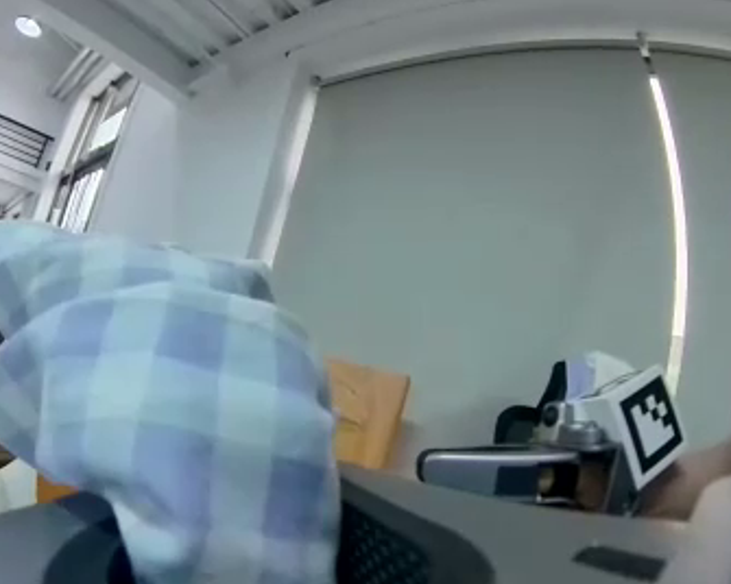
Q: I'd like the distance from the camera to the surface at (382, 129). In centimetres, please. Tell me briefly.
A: Measured from the camera, the surface at (382, 129) is 163.7 cm away.
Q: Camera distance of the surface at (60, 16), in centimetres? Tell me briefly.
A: Measured from the camera, the surface at (60, 16) is 109.3 cm away.
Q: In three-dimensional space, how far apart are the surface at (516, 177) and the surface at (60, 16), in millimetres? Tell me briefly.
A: The estimated distance from the surface at (60, 16) to the surface at (516, 177) is 2722 mm.
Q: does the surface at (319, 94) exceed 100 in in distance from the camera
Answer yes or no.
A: no
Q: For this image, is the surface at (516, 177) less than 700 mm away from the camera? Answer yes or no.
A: no
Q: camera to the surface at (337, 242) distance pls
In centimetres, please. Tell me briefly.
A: From where the picture was taken, the surface at (337, 242) is about 157.3 cm away.
